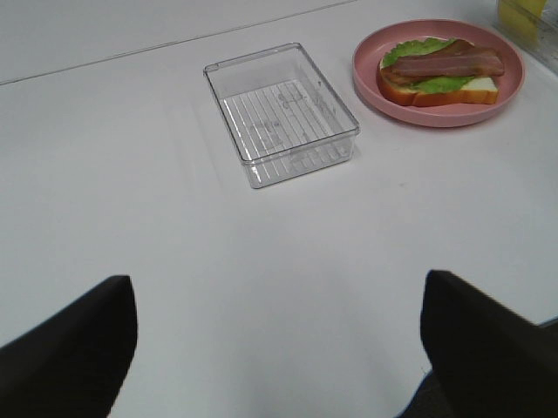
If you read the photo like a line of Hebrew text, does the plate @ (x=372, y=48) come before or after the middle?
before

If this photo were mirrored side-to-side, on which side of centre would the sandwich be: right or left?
left

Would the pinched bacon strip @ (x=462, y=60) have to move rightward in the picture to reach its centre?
no

